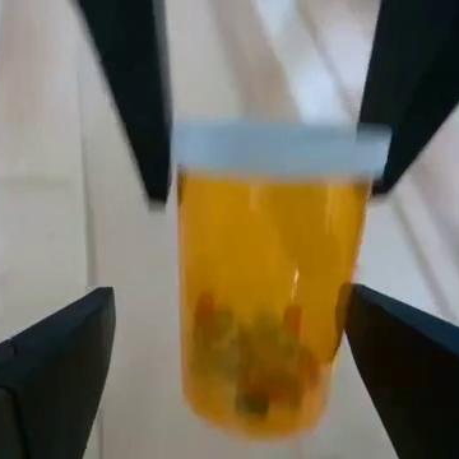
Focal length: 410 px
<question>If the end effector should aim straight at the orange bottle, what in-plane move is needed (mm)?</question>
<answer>Right by 4 millimeters, then up by 41 millimeters.</answer>
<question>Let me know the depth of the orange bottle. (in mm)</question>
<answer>About 69 millimeters.</answer>
